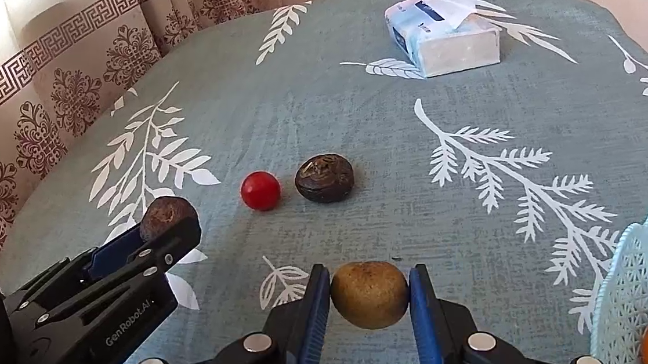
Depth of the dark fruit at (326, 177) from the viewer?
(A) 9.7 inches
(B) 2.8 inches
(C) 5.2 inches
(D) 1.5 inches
A
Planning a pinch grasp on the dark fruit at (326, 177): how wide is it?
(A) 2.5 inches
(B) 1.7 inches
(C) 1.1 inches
B
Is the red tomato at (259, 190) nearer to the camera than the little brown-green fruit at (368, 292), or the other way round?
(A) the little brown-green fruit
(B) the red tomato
A
